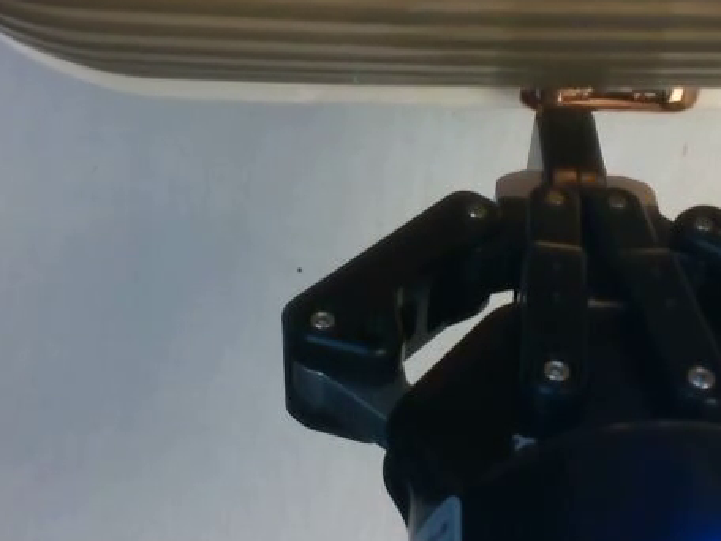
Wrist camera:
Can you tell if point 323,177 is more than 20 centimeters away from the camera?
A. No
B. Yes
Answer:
B
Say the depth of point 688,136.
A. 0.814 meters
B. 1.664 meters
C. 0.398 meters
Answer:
C
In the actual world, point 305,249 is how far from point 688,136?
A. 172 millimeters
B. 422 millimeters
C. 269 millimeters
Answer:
A
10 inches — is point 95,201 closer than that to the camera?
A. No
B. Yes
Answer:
A
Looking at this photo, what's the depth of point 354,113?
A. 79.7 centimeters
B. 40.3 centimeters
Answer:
B
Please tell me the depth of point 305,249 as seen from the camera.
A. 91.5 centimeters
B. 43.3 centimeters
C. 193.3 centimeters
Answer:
B
